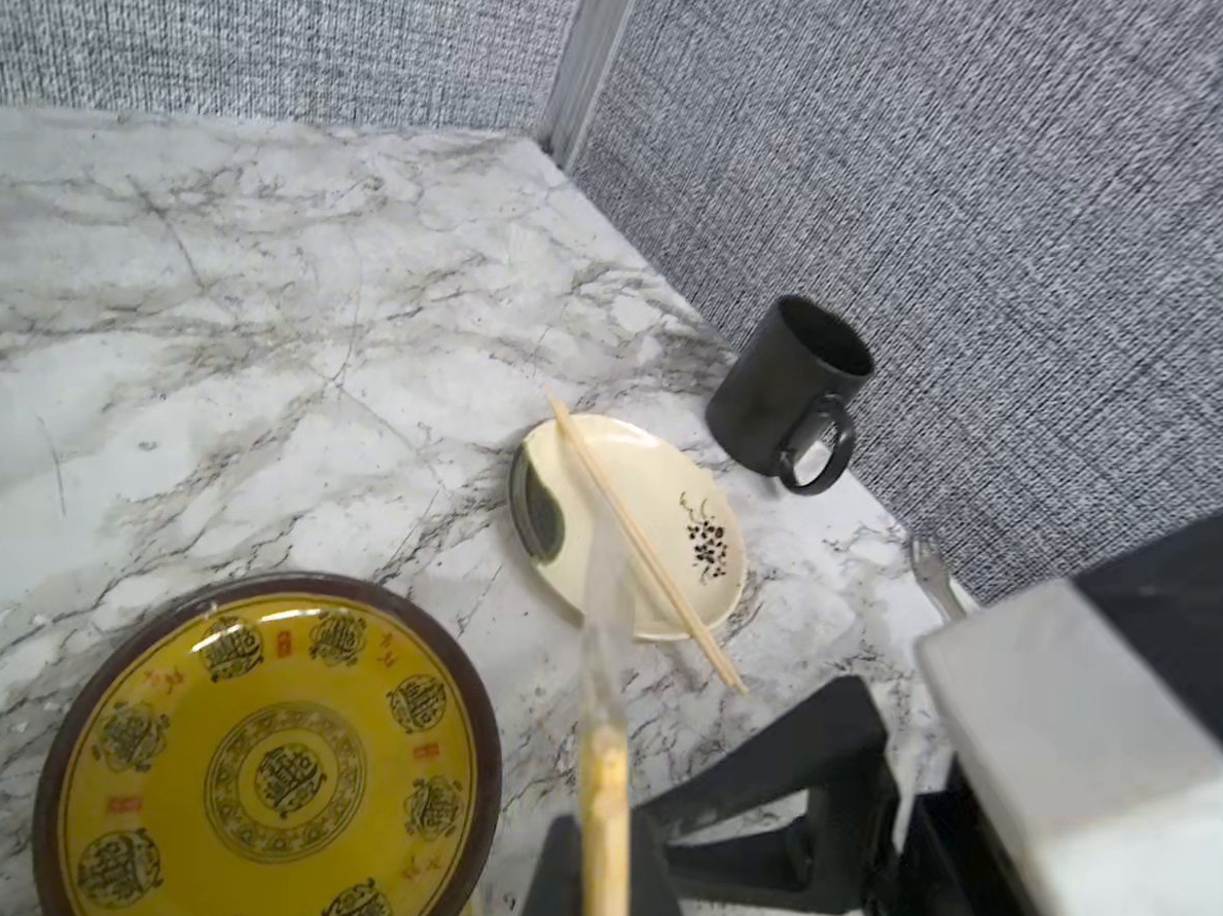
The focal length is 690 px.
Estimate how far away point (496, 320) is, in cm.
47.9
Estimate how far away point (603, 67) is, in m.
0.70
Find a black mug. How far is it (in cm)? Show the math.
Location: (791, 383)
Opposite edges: (754, 470), (848, 325)
Span in pixels = √((848 − 754)² + (470 − 325)²) = 173 px
True span ≈ 11.8 cm
Distance from the camera = focal length × true span ÷ span in pixels = 690 × 11.8 ÷ 173 = 47.1 cm
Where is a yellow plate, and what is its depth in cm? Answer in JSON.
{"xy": [270, 782], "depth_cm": 24.5}
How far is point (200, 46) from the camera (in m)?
0.48
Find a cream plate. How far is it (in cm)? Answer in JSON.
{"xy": [675, 495], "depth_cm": 43.0}
